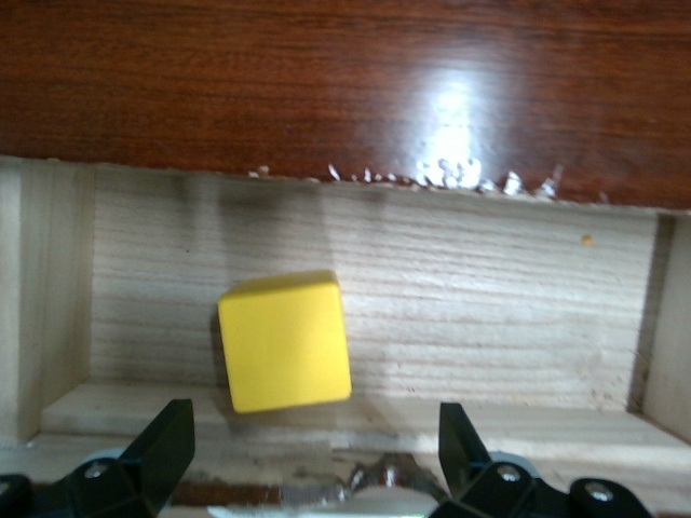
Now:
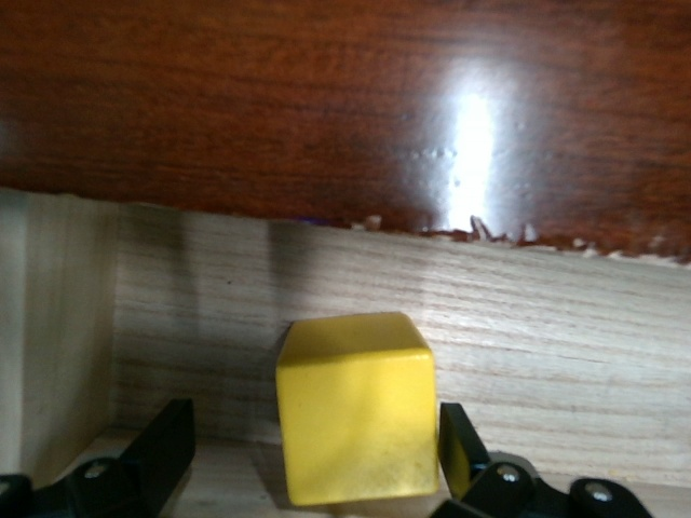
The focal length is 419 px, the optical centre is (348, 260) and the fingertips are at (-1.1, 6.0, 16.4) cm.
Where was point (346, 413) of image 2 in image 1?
[274, 336]
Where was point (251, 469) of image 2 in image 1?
[209, 401]
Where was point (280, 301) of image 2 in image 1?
[230, 264]
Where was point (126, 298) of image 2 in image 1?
[103, 267]
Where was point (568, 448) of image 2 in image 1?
[477, 379]
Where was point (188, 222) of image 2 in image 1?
[151, 202]
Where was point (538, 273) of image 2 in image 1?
[440, 233]
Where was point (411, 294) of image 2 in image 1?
[338, 254]
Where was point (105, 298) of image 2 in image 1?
[84, 265]
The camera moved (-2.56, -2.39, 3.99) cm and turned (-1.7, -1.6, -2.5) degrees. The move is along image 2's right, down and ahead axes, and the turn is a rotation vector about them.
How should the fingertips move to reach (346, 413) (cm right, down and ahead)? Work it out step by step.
Match in image 1: (274, 336)
Lens distortion: small
Corrected for the turn = (274, 336) rotated by (1.7, 1.6, 2.5) degrees = (283, 320)
Disparity in y = 320 − 413 = -93 px
Pixels from centre = 320 − 260 = 60 px
Depth = (focal length × move down − pixels from centre × move ahead) / disparity = (419 × (-2.39) − 60 × 3.99) / (-93) = (-1001.41 − 239.4) / (-93) = -1240.81 / (-93) = 13.3 cm
Right of the camera = (x − centre x) × depth / focal length = (346 − 348) × 13.3 / 419 = -0.1 cm
Down from the camera = (y − centre y) × depth / focal length = (413 − 260) × 13.3 / 419 = 4.9 cm
From the fingertips = (right, down, depth) − fingertips = (-0.1, 4.9, 13.3) − (-1.1, 6.0, 16.4) = (1.0, -1.1, -3.1) cm
Between the fingers? maybe
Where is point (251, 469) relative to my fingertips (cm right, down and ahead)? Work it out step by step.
Match in image 1: (209, 401)
Lens distortion: small
Corrected for the turn = (209, 401) rotated by (1.7, 1.6, 2.5) degrees = (217, 380)
Disparity in y = 380 − 469 = -89 px
Pixels from centre = 380 − 260 = 120 px
Depth = (focal length × move down − pixels from centre × move ahead) / disparity = (419 × (-2.39) − 120 × 3.99) / (-89) = (-1001.41 − 478.8) / (-89) = -1480.21 / (-89) = 16.6 cm
Right of the camera = (x − centre x) × depth / focal length = (251 − 348) × 16.6 / 419 = -3.8 cm
Down from the camera = (y − centre y) × depth / focal length = (469 − 260) × 16.6 / 419 = 8.3 cm
From the fingertips = (right, down, depth) − fingertips = (-3.8, 8.3, 16.6) − (-1.1, 6.0, 16.4) = (-2.7, 2.3, 0.2) cm
Between the fingers? no
